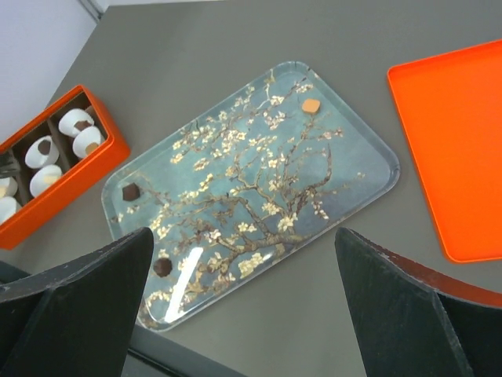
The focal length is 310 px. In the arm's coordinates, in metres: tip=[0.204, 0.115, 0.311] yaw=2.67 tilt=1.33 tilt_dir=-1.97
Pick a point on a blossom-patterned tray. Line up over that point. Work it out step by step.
Blossom-patterned tray: at (259, 176)
Going straight down, the gripper lands at: (309, 300)
Error right in the image ≈ -0.065 m
Error up in the image ≈ 0.193 m
Image right, in the arm's axes = (cos(yaw), sin(yaw)) = (cos(2.67), sin(2.67)) = (-0.891, 0.454)
Image up, in the arm's axes = (-sin(yaw), cos(yaw)) = (-0.454, -0.891)
Move = error right * image right + error up * image up = -0.065 * (-0.891, 0.454) + 0.193 * (-0.454, -0.891) = (-0.030, -0.201) m
Goal = tip + move = (0.204, 0.115) + (-0.030, -0.201) = (0.174, -0.086) m
Distance to move = sqrt((-0.030)^2 + (-0.201)^2) = 0.203 m
Lined up already (within 0.02 m)? 0.203 >= 0.02, so no
